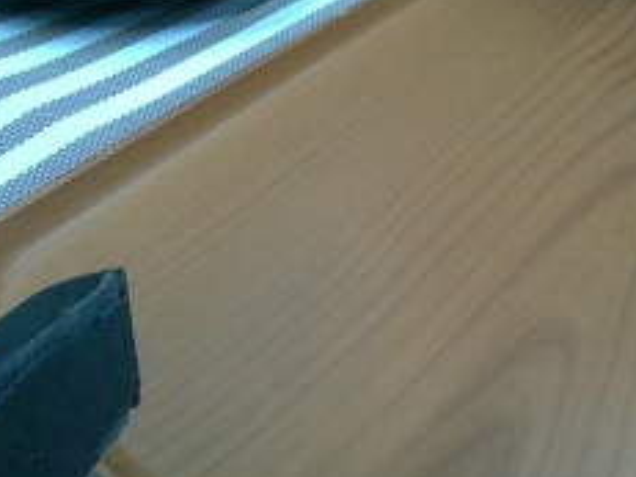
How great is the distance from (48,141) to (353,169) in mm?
105

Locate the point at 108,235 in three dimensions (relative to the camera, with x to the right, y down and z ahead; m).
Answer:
(-0.061, -0.001, 0.182)

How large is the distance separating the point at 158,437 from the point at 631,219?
171 mm

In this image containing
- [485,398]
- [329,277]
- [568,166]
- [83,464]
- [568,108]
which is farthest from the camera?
[568,108]

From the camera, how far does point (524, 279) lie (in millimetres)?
183

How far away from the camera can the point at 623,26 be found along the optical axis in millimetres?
297

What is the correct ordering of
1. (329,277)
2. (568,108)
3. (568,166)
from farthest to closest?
1. (568,108)
2. (568,166)
3. (329,277)

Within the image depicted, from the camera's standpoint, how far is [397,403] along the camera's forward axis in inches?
6.01

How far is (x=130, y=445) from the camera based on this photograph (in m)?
0.14

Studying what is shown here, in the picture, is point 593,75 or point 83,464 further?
point 593,75

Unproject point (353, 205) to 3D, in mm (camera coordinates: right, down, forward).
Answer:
(12, -11, 198)

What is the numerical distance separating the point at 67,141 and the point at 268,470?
136mm

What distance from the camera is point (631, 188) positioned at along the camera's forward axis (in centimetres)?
21.5

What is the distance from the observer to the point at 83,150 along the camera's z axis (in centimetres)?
21.1

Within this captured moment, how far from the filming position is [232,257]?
0.592 feet

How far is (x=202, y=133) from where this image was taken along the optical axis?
214 mm

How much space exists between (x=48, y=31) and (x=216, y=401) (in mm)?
182

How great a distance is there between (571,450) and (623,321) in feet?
0.16

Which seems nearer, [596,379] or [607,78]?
[596,379]

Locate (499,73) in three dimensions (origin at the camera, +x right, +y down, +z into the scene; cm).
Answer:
(8.0, -7.3, 25.7)

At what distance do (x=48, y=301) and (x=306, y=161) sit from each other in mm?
140

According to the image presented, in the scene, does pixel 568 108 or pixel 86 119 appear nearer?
pixel 86 119

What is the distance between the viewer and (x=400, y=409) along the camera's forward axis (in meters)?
0.15
